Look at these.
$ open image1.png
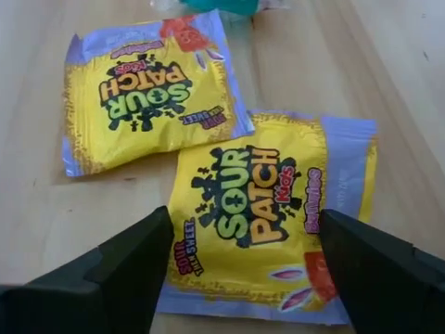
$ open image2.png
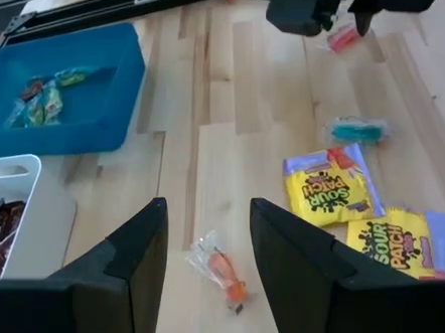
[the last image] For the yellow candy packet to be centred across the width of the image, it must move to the left.
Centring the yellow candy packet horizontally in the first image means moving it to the right.
